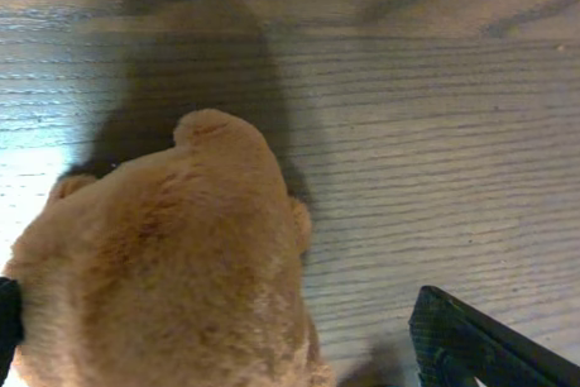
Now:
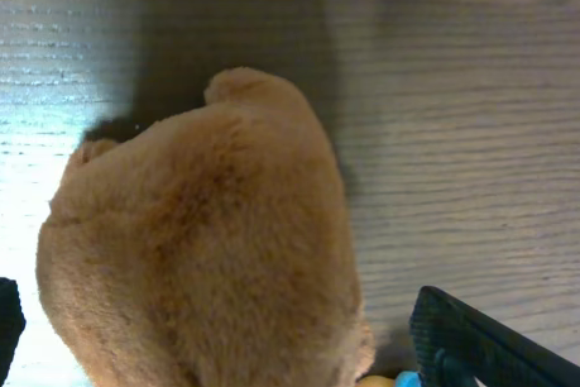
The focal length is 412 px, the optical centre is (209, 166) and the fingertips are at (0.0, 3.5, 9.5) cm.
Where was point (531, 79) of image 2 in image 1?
[481, 104]
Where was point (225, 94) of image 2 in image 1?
[188, 136]
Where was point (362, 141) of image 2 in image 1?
[327, 168]
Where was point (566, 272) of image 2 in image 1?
[533, 283]
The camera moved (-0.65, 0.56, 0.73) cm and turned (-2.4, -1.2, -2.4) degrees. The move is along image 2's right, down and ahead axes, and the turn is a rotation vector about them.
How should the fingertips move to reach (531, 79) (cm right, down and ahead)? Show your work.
Match in image 1: (481, 104)
Lens distortion: small
Without the rotation = (481, 104) rotated by (2.4, 1.2, 2.4) degrees = (498, 97)
Disparity in x = 498 - 531 = -33 px
Pixels from centre = 498 - 209 = 289 px
Depth = (focal length * move right - pixels from centre * move ahead) / disparity = (412 * (-0.65) - 289 * 0.73) / (-33) = (-267.8 - 210.97) / (-33) = -478.77 / (-33) = 14.5 cm
Right of the camera: about 11.5 cm
Down from the camera: about -3.1 cm
From the fingertips = (right, down, depth) - fingertips = (11.5, -3.1, 14.5) - (0.0, 3.5, 9.5) = (11.5, -6.6, 5.0) cm
If I closed now, would that point be between the fingertips? no
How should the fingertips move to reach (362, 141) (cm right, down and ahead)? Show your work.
Match in image 1: (327, 168)
Lens distortion: small
Without the rotation = (327, 168) rotated by (2.4, 1.2, 2.4) degrees = (337, 156)
Disparity in x = 337 - 362 = -25 px
Pixels from centre = 337 - 209 = 128 px
Depth = (focal length * move right - pixels from centre * move ahead) / disparity = (412 * (-0.65) - 128 * 0.73) / (-25) = (-267.8 - 93.44) / (-25) = -361.24 / (-25) = 14.4 cm
Right of the camera = (x - centre x) * depth / focal length = (362 - 209) * 14.4 / 412 = 5.3 cm
Down from the camera = (y - centre y) * depth / focal length = (141 - 166) * 14.4 / 412 = -0.9 cm
From the fingertips = (right, down, depth) - fingertips = (5.3, -0.9, 14.4) - (0.0, 3.5, 9.5) = (5.3, -4.4, 4.9) cm
If I closed now, would that point be between the fingertips? no
